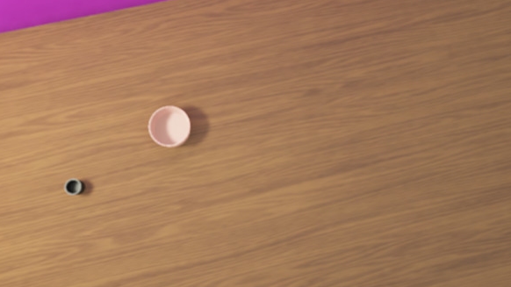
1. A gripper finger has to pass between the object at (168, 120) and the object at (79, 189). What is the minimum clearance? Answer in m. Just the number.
0.179
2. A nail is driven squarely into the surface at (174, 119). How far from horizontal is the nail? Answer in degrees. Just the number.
90
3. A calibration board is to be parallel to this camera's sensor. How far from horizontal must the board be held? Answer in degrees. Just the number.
8
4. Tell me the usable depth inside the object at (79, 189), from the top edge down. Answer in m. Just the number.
0.029
